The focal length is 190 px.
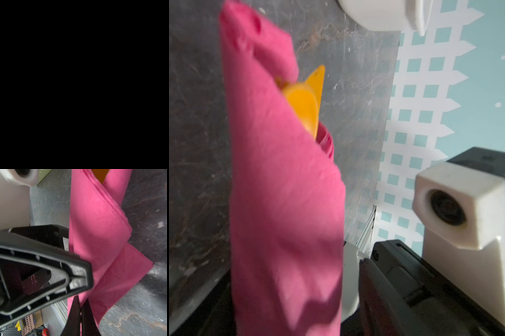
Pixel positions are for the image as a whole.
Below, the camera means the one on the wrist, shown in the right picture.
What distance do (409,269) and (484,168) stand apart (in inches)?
3.05

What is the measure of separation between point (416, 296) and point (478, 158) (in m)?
0.07

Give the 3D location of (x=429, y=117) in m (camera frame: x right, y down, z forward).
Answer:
(0.237, -0.126, 0.548)

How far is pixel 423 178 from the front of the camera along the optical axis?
113 mm

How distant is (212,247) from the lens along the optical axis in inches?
3.38

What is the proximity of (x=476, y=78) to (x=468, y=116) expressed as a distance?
8.1 centimetres

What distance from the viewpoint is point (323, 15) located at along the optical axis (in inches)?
5.56

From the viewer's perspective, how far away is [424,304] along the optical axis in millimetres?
78

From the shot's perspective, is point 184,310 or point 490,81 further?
point 490,81

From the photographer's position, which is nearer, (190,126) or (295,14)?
(190,126)

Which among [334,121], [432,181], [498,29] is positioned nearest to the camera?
[432,181]

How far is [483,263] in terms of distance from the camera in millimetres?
114

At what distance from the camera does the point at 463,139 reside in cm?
53.3

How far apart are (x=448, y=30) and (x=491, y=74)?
0.447 feet

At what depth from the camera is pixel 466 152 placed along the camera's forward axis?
0.12 m

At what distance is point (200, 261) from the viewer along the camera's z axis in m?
0.08

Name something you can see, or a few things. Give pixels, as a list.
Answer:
- roll (284, 204)
- utensils (304, 101)

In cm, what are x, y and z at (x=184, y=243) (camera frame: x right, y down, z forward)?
(-6.6, 3.1, 7.2)
